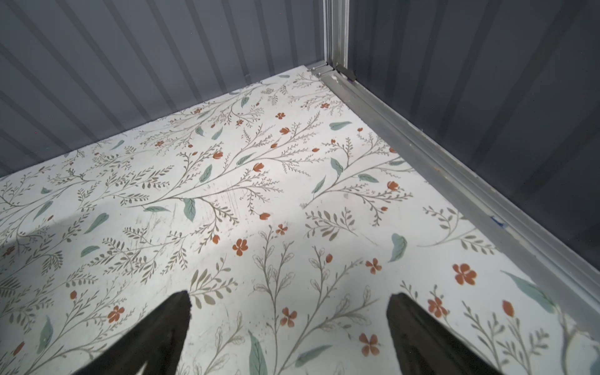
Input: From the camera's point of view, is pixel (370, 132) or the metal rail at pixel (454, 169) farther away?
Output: Pixel (370, 132) is the more distant one.
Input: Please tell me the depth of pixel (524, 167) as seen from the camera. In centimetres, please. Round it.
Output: The camera is 21 cm from pixel (524, 167).
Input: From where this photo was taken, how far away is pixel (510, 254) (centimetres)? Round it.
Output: Its depth is about 18 cm.
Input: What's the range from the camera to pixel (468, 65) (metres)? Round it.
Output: The depth is 0.23 m.
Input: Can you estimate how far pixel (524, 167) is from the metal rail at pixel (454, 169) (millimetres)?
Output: I'd say 57 mm.
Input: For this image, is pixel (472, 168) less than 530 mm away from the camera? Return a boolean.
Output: True
